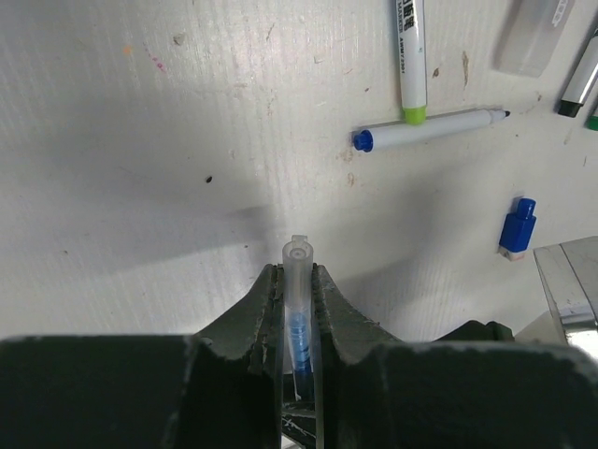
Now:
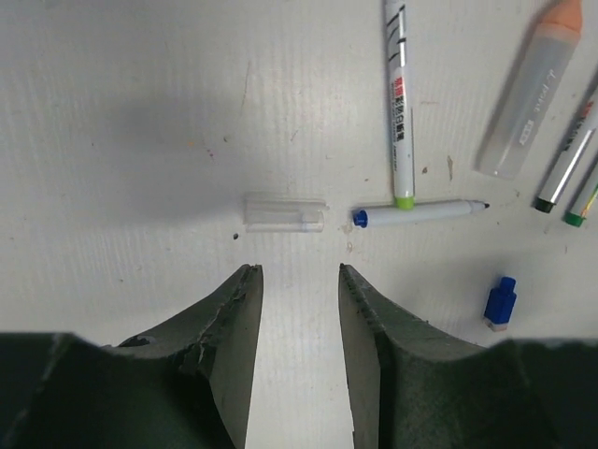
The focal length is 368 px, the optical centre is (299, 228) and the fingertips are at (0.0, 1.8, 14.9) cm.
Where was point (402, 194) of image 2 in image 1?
[411, 104]
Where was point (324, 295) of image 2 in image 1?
[324, 241]
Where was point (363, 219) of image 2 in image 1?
[366, 141]
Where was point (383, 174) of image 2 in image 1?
[387, 80]
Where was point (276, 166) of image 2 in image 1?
[250, 77]
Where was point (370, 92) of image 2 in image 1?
out of view
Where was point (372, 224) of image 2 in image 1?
[377, 147]
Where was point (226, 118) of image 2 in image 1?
[173, 8]
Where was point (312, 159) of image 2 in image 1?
[297, 64]
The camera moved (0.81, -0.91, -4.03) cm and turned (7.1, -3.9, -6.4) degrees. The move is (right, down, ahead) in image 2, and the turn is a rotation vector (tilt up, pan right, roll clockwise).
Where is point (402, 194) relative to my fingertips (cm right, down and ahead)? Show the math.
Match in image 1: (411, 104)
Lens distortion: small
With the camera's turn undone = (411, 104) rotated by (-7.1, 3.9, 6.4) degrees = (446, 165)
Parallax in x = 446 - 402 = 44 px
Pixels from centre = 446 - 299 = 147 px
Depth = (focal length · move right - pixels from centre · move ahead) / parallax = (368 · 0.81 - 147 · (-4.03)) / 44 = (298.08 - (-592.41)) / 44 = 890.49 / 44 = 20.2 cm
Right of the camera = (x - centre x) · depth / focal length = (402 - 299) · 20.2 / 368 = 5.7 cm
Down from the camera = (y - centre y) · depth / focal length = (194 - 228) · 20.2 / 368 = -1.9 cm
Offset = (right, down, depth) - fingertips = (5.7, -1.9, 20.2) - (0.0, 1.8, 14.9) = (5.7, -3.7, 5.3) cm
Would closing now pinch that exact spot? no
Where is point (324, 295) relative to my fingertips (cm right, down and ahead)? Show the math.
Match in image 1: (324, 241)
Lens distortion: small
With the camera's turn undone = (324, 241) rotated by (-7.1, 3.9, 6.4) degrees = (346, 291)
Parallax in x = 346 - 324 = 22 px
Pixels from centre = 346 - 299 = 47 px
Depth = (focal length · move right - pixels from centre · move ahead) / parallax = (368 · 0.81 - 47 · (-4.03)) / 22 = (298.08 - (-189.41)) / 22 = 487.49 / 22 = 22.2 cm
Right of the camera = (x - centre x) · depth / focal length = (324 - 299) · 22.2 / 368 = 1.5 cm
Down from the camera = (y - centre y) · depth / focal length = (295 - 228) · 22.2 / 368 = 4.0 cm
Offset = (right, down, depth) - fingertips = (1.5, 4.0, 22.2) - (0.0, 1.8, 14.9) = (1.5, 2.2, 7.3) cm
Would closing now pinch that exact spot? no
